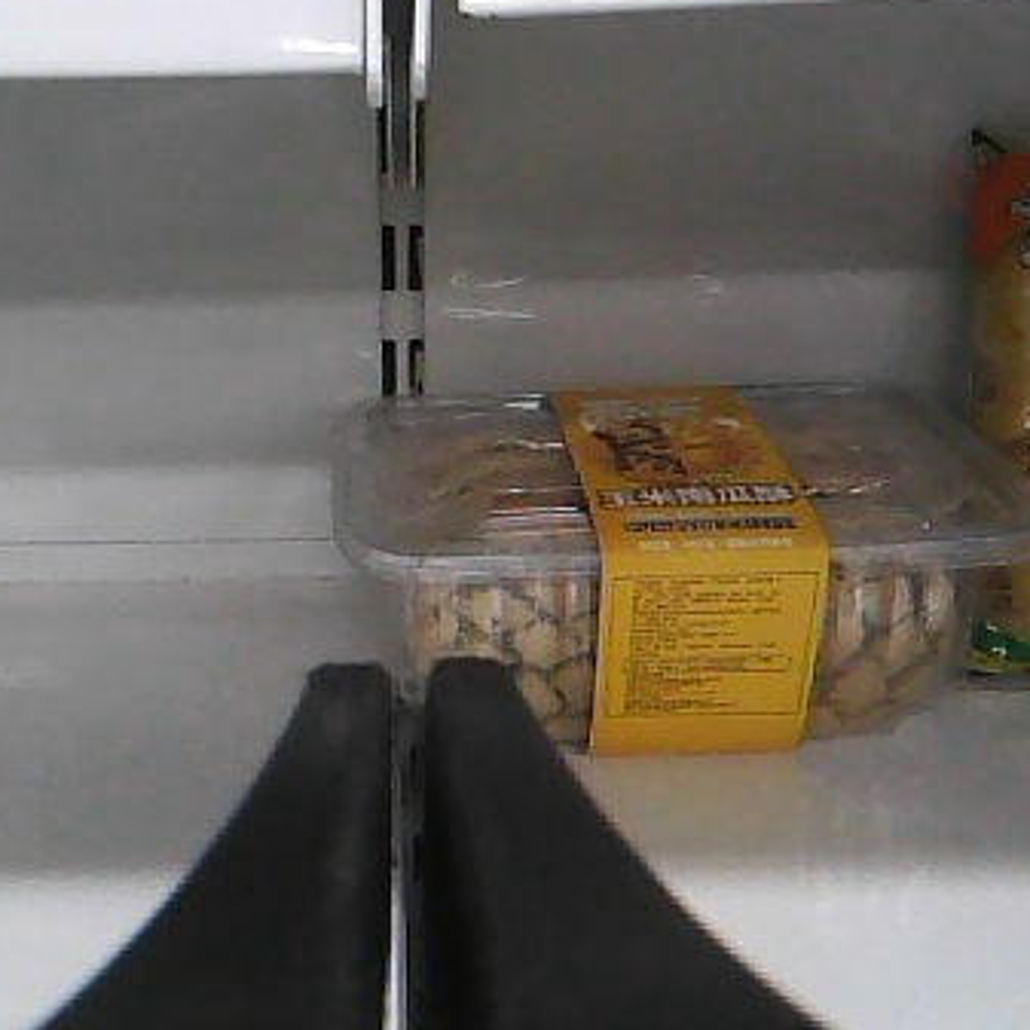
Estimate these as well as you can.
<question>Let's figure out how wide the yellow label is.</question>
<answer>74 millimetres</answer>
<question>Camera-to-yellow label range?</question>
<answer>484 millimetres</answer>
